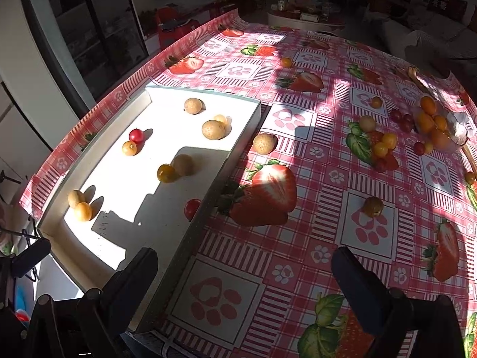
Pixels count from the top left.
Operator: What does the round tan fruit measure across?
Robot: roughly 27 millimeters
Operator: Depth of the round tan fruit from the viewer?
Robot: roughly 224 millimeters
Operator: Calculate the distance from the round tan fruit at column 264, row 144 to the shallow white tray at column 239, row 139.
Robot: roughly 30 millimeters
